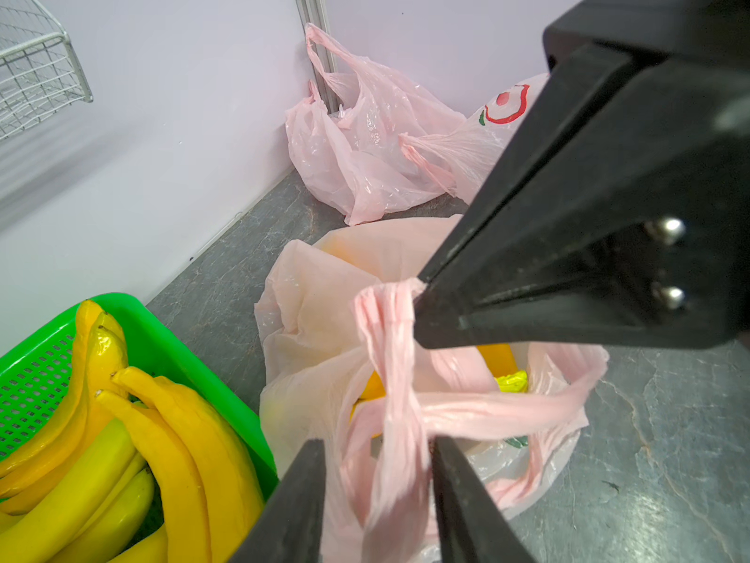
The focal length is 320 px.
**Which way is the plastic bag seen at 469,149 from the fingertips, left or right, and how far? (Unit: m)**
0.13 meters right.

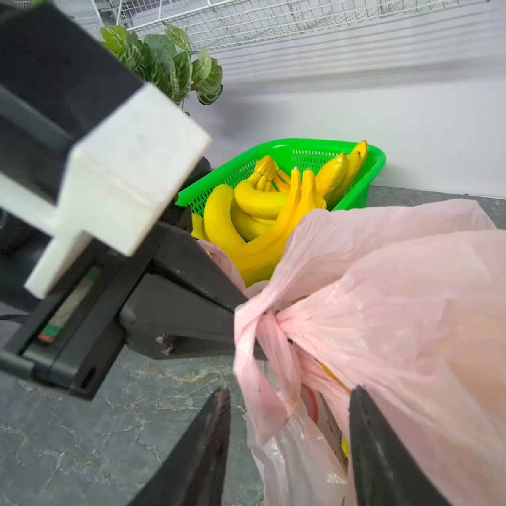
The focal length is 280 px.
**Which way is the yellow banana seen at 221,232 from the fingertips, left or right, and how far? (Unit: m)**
0.09 meters left.

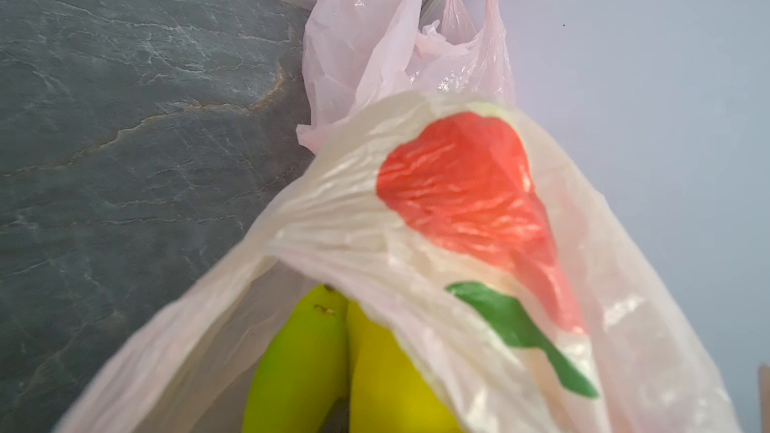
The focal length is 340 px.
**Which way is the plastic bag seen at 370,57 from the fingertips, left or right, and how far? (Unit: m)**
0.03 meters left.

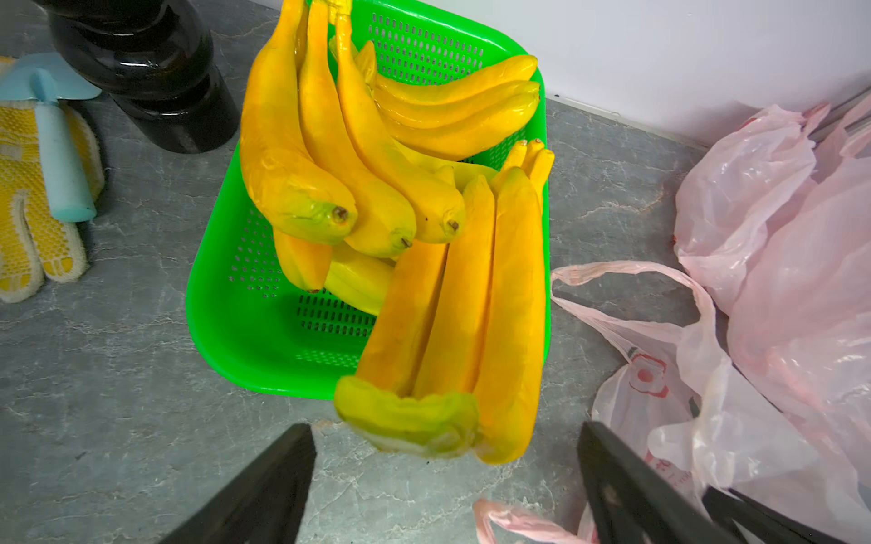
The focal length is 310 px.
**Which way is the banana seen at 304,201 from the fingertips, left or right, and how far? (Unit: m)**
0.05 meters left.

